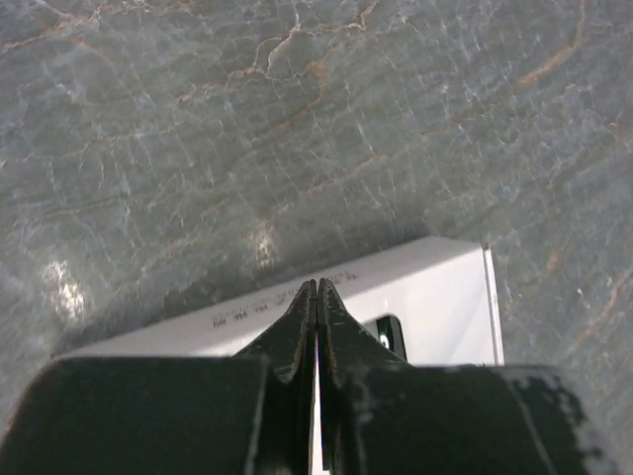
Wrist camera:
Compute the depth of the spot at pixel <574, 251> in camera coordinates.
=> The camera is 381mm from the spot at pixel <574, 251>.
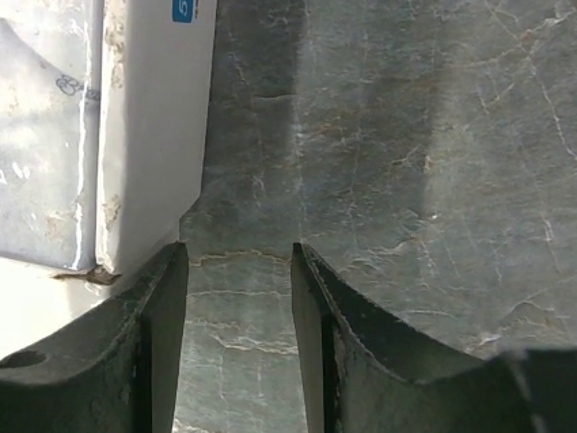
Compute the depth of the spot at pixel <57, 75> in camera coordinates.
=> The camera is 94mm from the spot at pixel <57, 75>.
